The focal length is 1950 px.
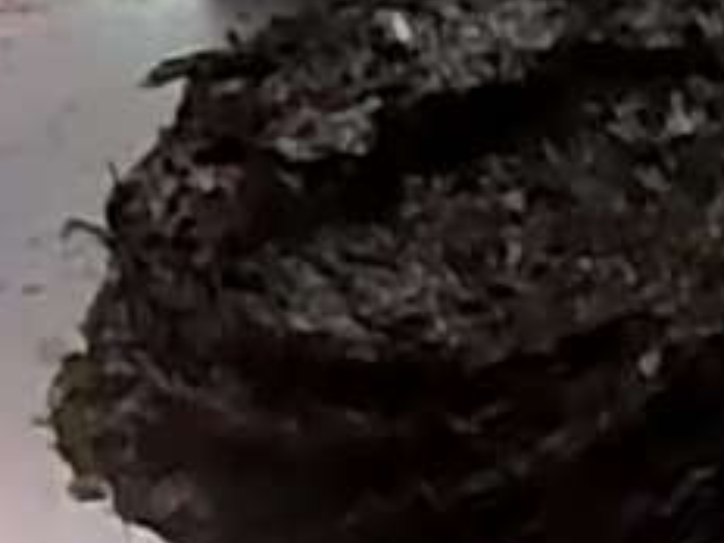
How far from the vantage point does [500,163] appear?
1.674ft

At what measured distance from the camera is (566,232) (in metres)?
0.48

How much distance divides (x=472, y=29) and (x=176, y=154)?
0.09 metres

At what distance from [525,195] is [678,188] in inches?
1.58

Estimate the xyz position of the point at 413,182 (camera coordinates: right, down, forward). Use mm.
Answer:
(14, -23, 514)

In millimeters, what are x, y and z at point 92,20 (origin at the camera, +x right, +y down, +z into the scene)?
(-133, -125, 989)

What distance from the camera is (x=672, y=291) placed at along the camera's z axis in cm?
46.6

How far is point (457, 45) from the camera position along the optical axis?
1.724ft

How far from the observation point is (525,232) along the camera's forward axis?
48.7 centimetres

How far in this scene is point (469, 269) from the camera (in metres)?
0.48

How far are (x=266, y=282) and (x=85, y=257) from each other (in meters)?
0.30

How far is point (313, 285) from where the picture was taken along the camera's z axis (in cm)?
49.0

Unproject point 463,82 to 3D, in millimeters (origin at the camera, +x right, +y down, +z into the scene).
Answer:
(27, -51, 524)

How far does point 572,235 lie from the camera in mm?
484
